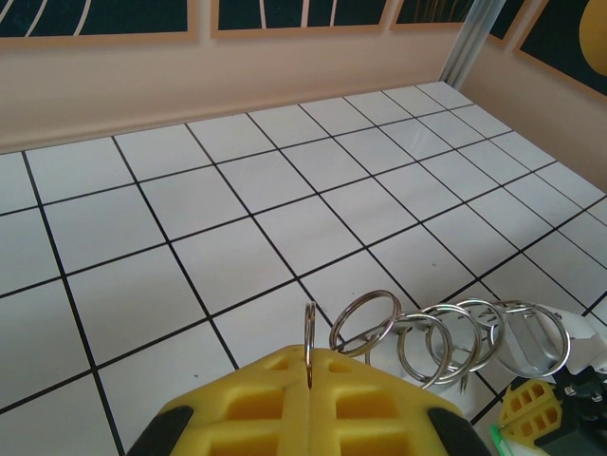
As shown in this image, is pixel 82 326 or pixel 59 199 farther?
pixel 59 199

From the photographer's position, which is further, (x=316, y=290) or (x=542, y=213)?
(x=542, y=213)

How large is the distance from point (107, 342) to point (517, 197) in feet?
1.936

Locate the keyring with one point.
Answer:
(446, 337)

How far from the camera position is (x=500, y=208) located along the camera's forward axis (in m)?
0.555

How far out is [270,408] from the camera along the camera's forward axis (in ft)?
0.239

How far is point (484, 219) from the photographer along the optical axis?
20.85 inches

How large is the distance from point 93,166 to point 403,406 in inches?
18.88

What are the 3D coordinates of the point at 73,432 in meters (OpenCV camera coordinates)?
(-0.165, 0.146, 0.269)

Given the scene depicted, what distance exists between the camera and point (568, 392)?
24.2 centimetres

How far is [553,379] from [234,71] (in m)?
0.541

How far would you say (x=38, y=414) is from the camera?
0.891 feet

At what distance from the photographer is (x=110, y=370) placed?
0.988 feet

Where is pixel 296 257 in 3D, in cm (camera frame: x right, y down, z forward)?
(-0.6, 3.1, 41.7)

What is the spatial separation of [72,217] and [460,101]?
74.1 centimetres

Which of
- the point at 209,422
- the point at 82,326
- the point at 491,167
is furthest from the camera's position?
the point at 491,167

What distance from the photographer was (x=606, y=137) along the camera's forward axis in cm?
67.5

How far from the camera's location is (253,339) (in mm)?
343
